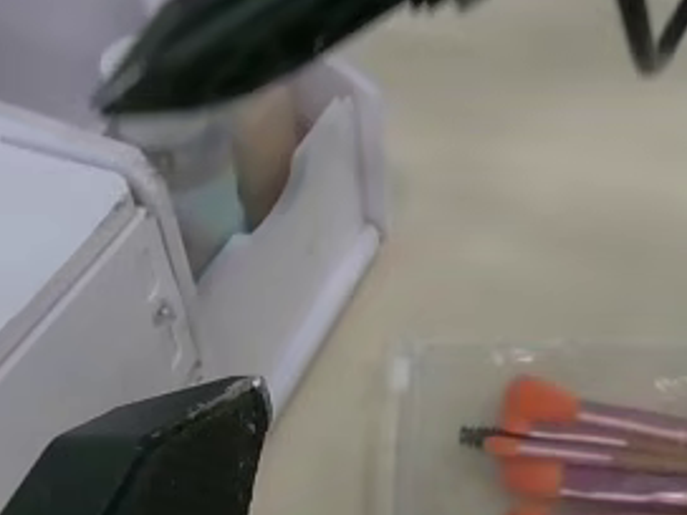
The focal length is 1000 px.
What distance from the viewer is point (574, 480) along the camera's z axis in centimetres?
29.1

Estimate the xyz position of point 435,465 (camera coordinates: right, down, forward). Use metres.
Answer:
(0.029, 0.065, 0.308)

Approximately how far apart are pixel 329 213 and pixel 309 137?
2.7 cm

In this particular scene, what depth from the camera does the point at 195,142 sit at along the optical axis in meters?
0.259

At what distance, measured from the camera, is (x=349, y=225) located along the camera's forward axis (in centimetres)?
33.4

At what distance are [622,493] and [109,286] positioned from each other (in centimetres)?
16.2

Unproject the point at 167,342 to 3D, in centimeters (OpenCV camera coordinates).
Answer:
(-3.8, 1.9, 22.9)

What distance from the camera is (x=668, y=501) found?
282mm

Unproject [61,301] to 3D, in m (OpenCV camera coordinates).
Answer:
(-0.053, 0.009, 0.203)

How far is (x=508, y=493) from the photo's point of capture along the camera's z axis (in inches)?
11.67

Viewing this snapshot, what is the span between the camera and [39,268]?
0.207 metres

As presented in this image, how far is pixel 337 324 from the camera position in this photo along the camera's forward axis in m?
0.355

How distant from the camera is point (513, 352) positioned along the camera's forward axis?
338mm

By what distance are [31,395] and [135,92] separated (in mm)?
70

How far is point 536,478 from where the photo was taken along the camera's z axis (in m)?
0.293
